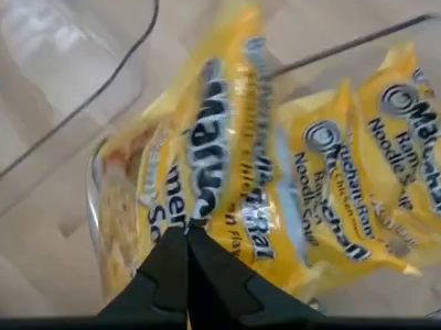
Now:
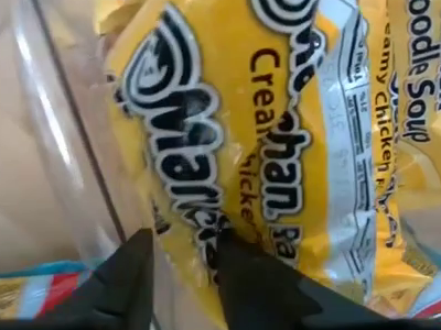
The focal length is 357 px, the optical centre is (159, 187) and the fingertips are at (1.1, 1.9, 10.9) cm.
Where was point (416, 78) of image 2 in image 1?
[303, 208]
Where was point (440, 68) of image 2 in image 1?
[314, 202]
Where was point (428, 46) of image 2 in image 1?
[309, 191]
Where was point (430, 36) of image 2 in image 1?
[309, 186]
